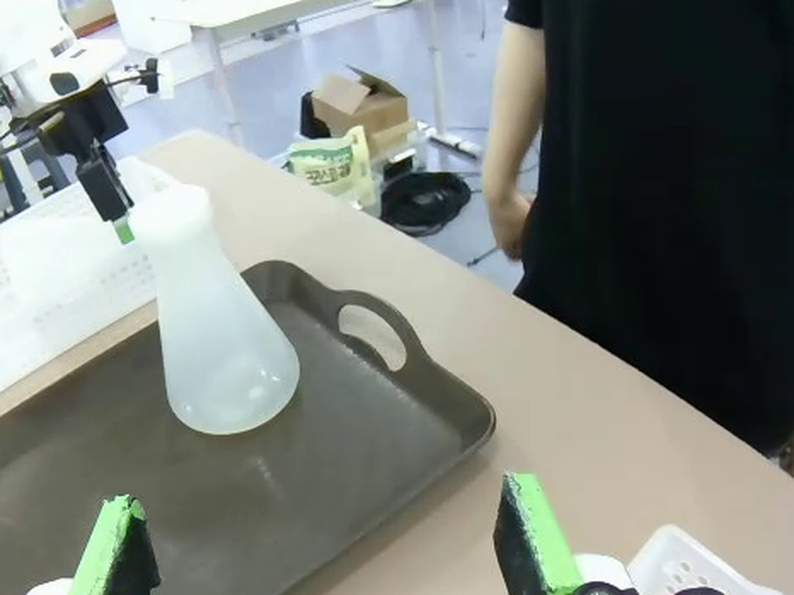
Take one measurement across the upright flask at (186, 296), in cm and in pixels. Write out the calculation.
Actual size ≈ 17.6 cm
Endpoints: (135, 205), (259, 425)
Apparent size = √((259 - 135)² + (425 - 205)²) = 253 px
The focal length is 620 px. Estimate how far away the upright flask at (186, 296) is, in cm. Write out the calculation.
Distance from the camera = focal length × actual size / apparent size = 620 × 17.6 / 253 = 43.1 cm
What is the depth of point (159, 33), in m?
4.571
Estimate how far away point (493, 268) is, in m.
1.896
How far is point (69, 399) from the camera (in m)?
0.503
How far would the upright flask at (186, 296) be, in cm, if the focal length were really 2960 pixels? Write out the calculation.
Distance from the camera = focal length × actual size / apparent size = 2960 × 17.6 / 253 = 205.9 cm
